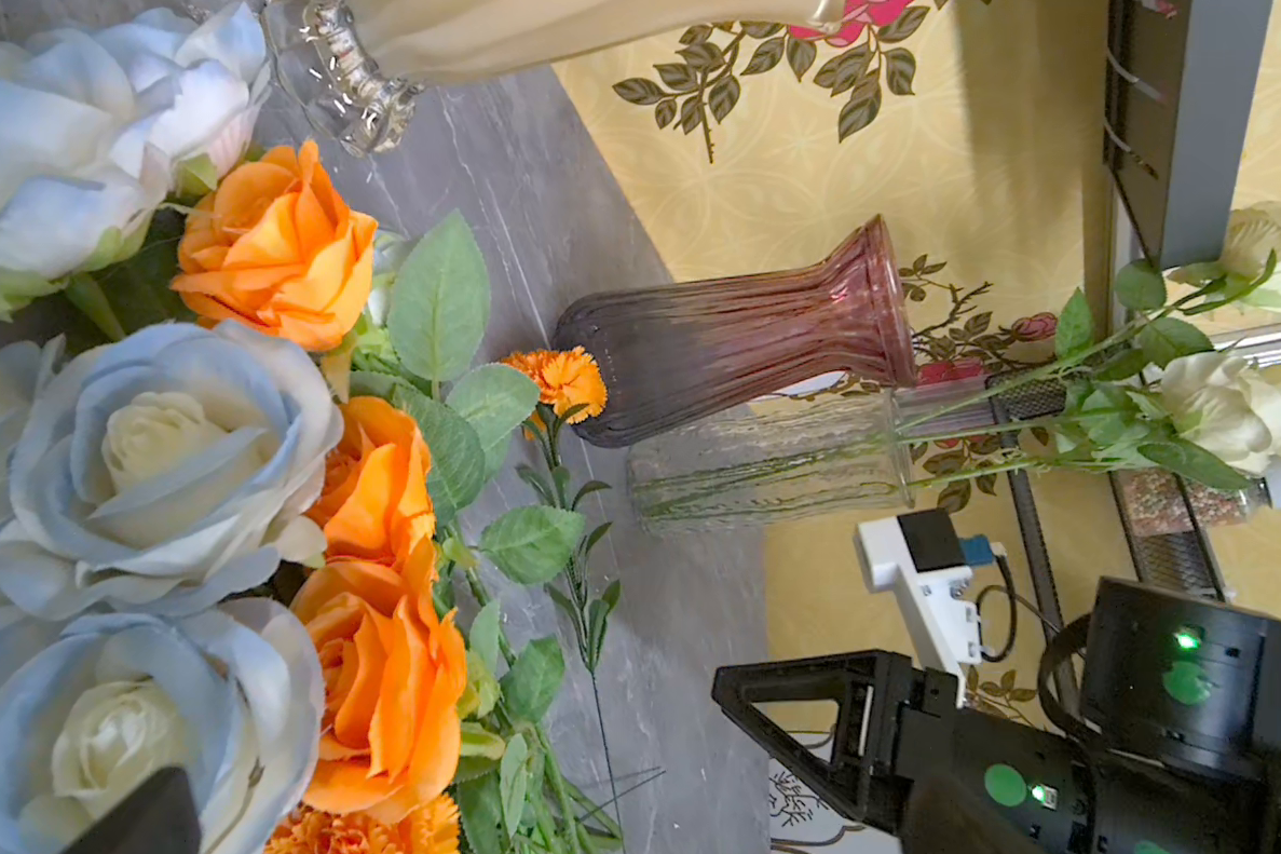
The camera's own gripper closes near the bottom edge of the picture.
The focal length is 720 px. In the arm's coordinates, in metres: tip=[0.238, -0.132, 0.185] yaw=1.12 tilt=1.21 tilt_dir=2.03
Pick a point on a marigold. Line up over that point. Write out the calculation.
Marigold: at (559, 369)
Going straight down, the gripper lands at: (103, 771)
Error right in the picture ≈ 0.245 m
Error up in the picture ≈ 0.180 m
Picture right, in the arm's axes = (cos(yaw), sin(yaw)) = (cos(1.12), sin(1.12)) = (0.436, 0.900)
Picture up, in the arm's axes = (-sin(yaw), cos(yaw)) = (-0.900, 0.436)
Move = error right × picture right + error up × picture up = 0.245 × (0.436, 0.900) + 0.180 × (-0.900, 0.436) = (-0.055, 0.299) m
Goal = tip + move = (0.238, -0.132) + (-0.055, 0.299) = (0.183, 0.167) m
Length of the move = √((-0.055)² + 0.299²) = 0.304 m
Lined up to begin with (within 0.02 m)? 0.304 ≥ 0.02, so no
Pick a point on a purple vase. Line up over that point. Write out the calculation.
Purple vase: at (696, 347)
Going straight down, the gripper lands at: (103, 771)
Error right in the picture ≈ 0.316 m
Error up in the picture ≈ 0.206 m
Picture right, in the arm's axes = (cos(yaw), sin(yaw)) = (cos(1.12), sin(1.12)) = (0.436, 0.900)
Picture up, in the arm's axes = (-sin(yaw), cos(yaw)) = (-0.900, 0.436)
Move = error right × picture right + error up × picture up = 0.316 × (0.436, 0.900) + 0.206 × (-0.900, 0.436) = (-0.048, 0.374) m
Goal = tip + move = (0.238, -0.132) + (-0.048, 0.374) = (0.190, 0.242) m
Length of the move = √((-0.048)² + 0.374²) = 0.377 m
Lined up to begin with (within 0.02 m)? 0.377 ≥ 0.02, so no
